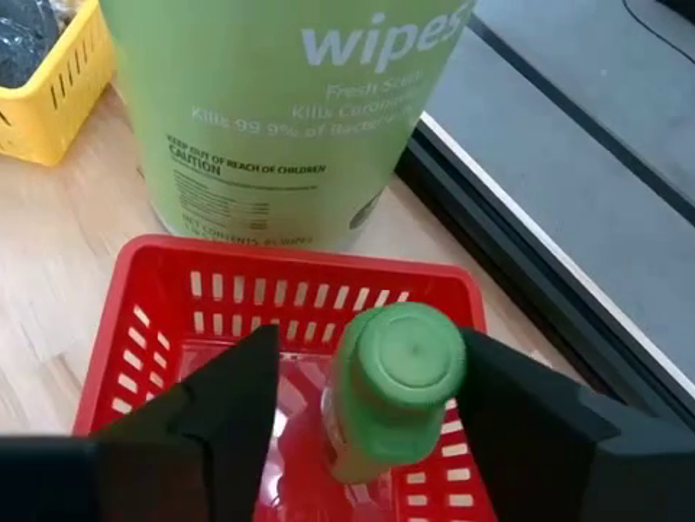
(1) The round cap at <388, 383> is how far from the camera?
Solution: approx. 3.4 inches
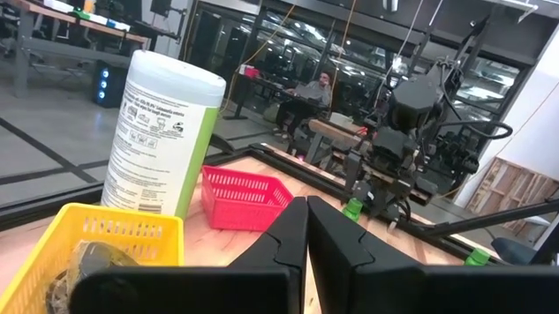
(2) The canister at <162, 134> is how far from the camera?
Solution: approx. 12.2 inches
